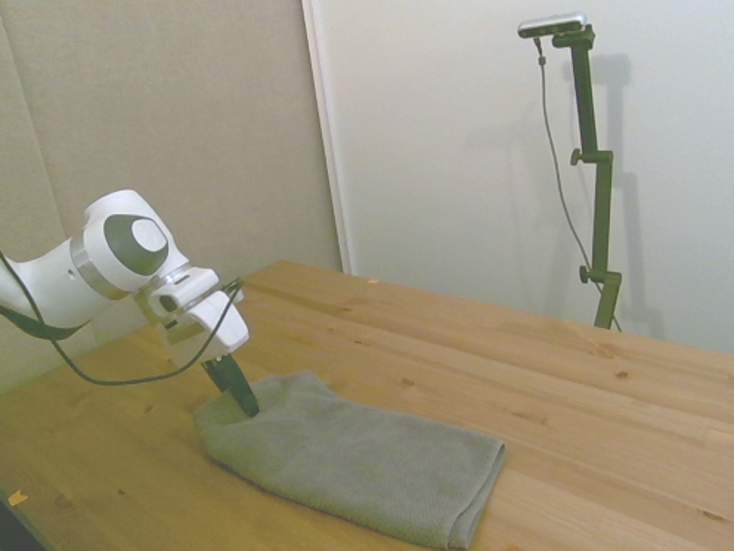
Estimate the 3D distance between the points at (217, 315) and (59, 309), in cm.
17.7
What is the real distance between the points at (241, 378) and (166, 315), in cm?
13.5
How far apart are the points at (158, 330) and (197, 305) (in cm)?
16.0
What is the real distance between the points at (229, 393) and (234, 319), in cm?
13.8
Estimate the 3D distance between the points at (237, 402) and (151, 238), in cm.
26.5
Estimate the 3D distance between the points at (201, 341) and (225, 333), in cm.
6.2
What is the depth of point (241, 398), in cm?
78.4
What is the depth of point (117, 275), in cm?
66.4
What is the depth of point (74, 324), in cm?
68.8
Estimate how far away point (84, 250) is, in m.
0.661
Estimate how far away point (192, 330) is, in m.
0.767
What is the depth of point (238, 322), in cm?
73.1
